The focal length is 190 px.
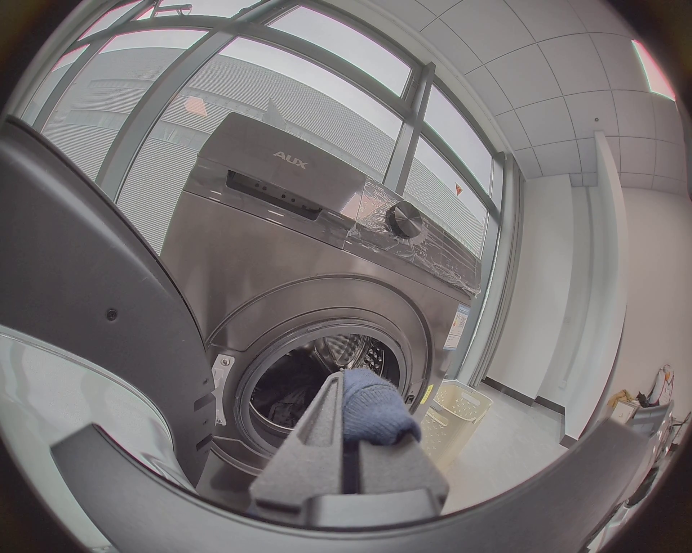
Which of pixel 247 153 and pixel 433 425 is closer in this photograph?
pixel 247 153

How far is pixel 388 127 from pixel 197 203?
1.483 m

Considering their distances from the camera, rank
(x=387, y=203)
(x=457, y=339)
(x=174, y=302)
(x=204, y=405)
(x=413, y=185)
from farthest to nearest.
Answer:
(x=413, y=185)
(x=457, y=339)
(x=387, y=203)
(x=204, y=405)
(x=174, y=302)

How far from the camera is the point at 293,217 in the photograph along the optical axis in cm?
21.8

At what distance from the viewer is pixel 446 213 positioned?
1474mm

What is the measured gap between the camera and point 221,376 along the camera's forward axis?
20.6cm

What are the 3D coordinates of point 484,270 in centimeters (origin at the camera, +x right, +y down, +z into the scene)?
(154.9, -4.9, 177.8)

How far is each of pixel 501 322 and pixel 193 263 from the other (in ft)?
8.513

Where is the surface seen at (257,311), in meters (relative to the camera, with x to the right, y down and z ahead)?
(-0.109, 0.047, 0.221)

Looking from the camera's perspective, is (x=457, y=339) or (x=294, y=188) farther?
(x=457, y=339)

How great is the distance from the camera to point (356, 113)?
102.4cm

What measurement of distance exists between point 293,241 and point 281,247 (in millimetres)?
17

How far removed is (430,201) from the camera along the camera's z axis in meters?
1.356

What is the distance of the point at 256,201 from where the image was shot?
0.198m

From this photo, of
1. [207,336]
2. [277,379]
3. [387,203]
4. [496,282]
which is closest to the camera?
[207,336]

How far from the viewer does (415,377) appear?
14.25 inches

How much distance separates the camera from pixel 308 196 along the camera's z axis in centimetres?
21.2

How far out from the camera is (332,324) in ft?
0.865

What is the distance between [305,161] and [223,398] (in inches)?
13.57

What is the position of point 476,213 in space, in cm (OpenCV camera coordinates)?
(142.7, -66.7, 171.9)

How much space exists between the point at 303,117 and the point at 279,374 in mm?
1296

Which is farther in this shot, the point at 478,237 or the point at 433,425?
the point at 478,237

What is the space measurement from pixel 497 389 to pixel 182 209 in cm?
295.5
